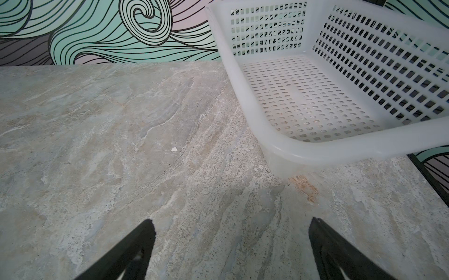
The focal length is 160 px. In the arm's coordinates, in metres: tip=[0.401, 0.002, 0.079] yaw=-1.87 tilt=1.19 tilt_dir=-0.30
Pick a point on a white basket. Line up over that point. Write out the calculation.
White basket: pixel (340, 150)
Where the gripper would land: (227, 250)
Error right in the picture ≈ 0.069 m
Error up in the picture ≈ 0.035 m
Picture right, in the arm's axes = (cos(yaw), sin(yaw)) = (cos(-1.87), sin(-1.87)) = (-0.295, -0.956)
Picture up, in the arm's axes = (-sin(yaw), cos(yaw)) = (0.956, -0.295)
Move = error right × picture right + error up × picture up = 0.069 × (-0.295, -0.956) + 0.035 × (0.956, -0.295) = (0.013, -0.076) m
Goal = tip + move = (0.401, 0.002) + (0.013, -0.076) = (0.414, -0.074) m
Length of the move = √(0.013² + (-0.076)²) = 0.077 m
Lined up before moving (within 0.02 m)? 0.077 ≥ 0.02, so no
